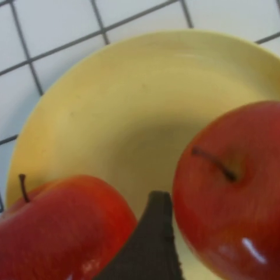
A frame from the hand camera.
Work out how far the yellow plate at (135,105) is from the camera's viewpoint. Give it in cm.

21.4 cm

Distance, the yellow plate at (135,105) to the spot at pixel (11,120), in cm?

8.3 cm

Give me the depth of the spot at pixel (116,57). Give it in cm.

20.5 cm

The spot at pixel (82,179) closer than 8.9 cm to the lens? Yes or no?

No

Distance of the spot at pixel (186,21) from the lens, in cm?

21.2 cm

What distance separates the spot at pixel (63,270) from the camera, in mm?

140 mm

